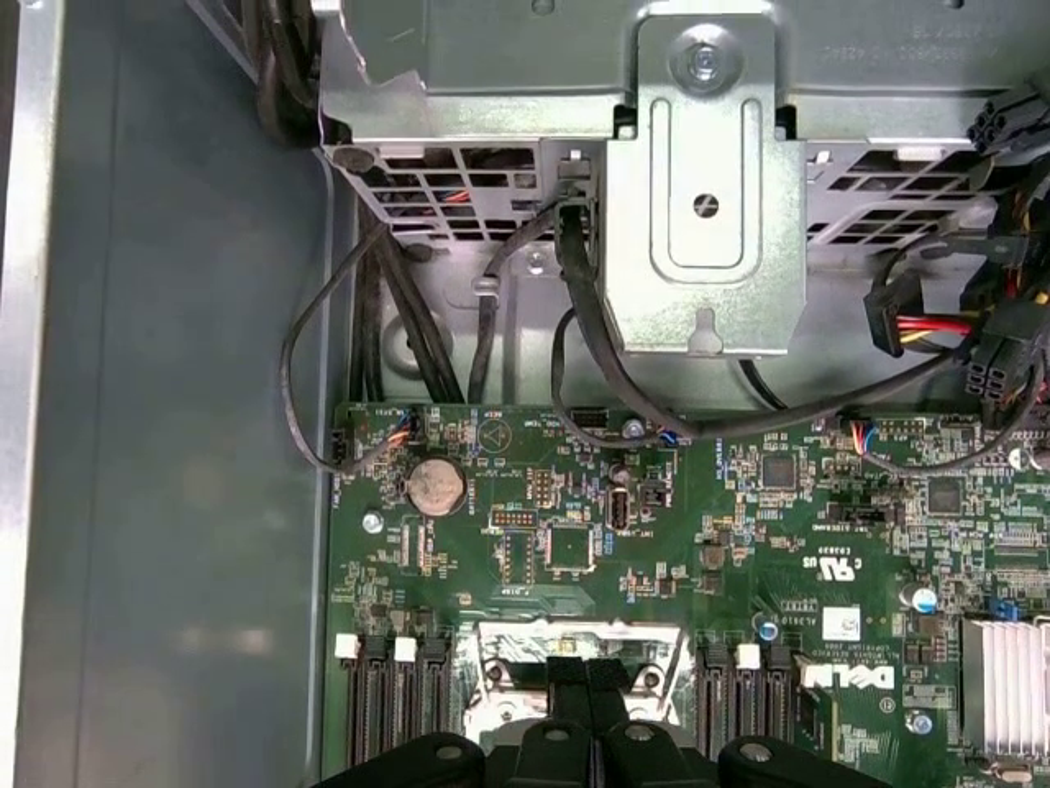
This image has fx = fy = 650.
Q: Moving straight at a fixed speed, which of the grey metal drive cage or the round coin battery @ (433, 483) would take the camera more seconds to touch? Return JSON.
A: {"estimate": "the round coin battery"}
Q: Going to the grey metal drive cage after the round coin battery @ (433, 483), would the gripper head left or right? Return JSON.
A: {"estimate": "right"}
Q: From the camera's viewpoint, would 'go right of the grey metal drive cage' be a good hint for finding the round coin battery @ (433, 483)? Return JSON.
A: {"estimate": "no"}
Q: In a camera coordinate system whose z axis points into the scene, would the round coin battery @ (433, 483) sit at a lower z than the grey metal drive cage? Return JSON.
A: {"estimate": "no"}
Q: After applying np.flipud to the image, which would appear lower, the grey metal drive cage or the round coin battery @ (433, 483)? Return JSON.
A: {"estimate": "the grey metal drive cage"}
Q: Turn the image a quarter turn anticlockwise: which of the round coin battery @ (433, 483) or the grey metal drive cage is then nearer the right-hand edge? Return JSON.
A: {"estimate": "the round coin battery"}
